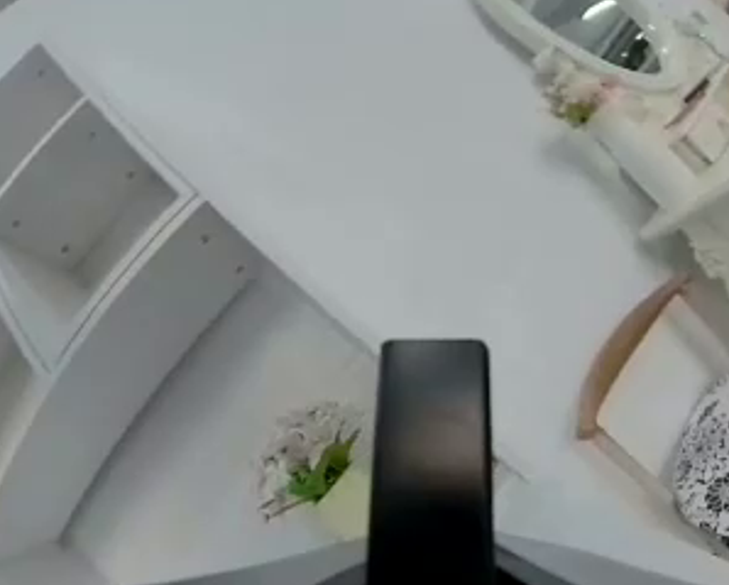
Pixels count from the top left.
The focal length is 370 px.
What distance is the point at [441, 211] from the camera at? 67.6 centimetres
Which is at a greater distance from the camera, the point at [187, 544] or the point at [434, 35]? the point at [434, 35]
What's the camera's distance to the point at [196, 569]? 54.4 centimetres
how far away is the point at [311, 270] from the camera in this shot 65.9 centimetres
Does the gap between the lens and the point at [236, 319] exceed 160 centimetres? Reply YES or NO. NO
